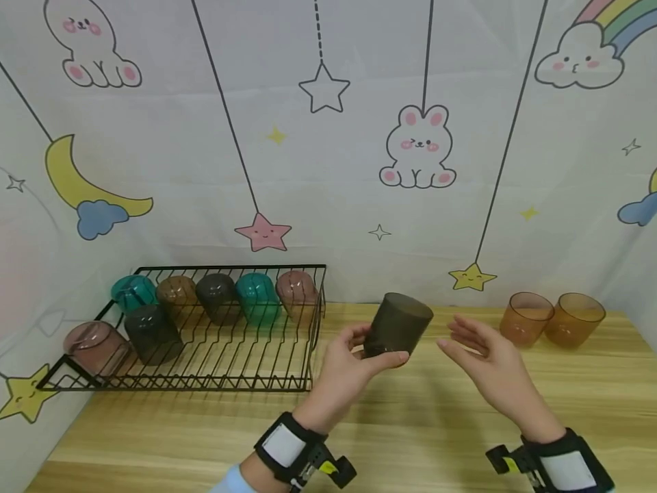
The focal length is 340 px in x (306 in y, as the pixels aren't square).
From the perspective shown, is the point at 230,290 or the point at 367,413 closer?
the point at 367,413

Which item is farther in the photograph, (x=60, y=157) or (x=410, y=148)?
(x=60, y=157)

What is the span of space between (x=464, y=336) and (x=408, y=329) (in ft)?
0.280

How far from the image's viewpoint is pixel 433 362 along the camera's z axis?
635 mm

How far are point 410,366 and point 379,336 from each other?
212mm

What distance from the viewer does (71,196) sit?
1.934 feet

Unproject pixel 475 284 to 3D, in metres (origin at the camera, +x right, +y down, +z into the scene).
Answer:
(0.296, 0.085, 0.653)

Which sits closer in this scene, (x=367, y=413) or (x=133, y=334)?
(x=367, y=413)

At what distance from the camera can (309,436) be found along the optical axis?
37.1 cm

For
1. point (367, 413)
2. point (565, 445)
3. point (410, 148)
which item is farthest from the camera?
point (367, 413)

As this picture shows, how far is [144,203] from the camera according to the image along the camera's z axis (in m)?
0.626

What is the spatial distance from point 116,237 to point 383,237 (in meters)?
0.511

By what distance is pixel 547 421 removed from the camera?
0.338 metres

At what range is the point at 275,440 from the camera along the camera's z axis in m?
0.364

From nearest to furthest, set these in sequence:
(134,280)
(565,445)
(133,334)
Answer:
(565,445)
(133,334)
(134,280)

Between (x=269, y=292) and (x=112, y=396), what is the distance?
12.74 inches

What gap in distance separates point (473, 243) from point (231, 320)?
48.4cm

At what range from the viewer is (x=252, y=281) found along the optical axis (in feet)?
2.269

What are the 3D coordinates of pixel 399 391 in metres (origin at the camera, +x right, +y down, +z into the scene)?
(0.124, 0.282, 0.579)

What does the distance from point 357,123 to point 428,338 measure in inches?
20.31

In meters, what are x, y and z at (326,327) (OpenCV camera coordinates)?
(-0.004, 0.182, 0.680)

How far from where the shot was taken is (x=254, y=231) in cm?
64.4

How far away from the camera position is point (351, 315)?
70.4 cm
